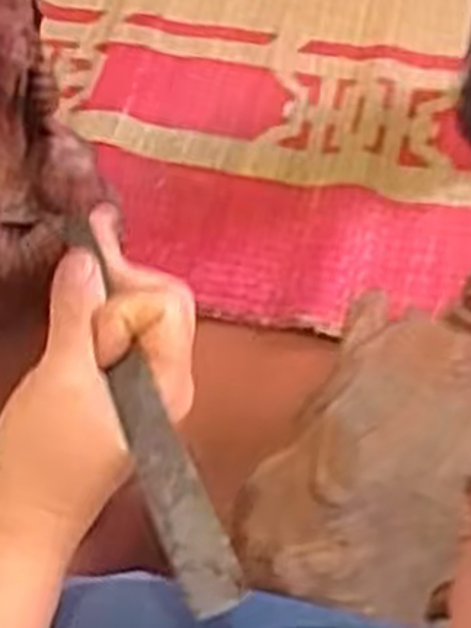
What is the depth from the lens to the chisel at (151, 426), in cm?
42.5
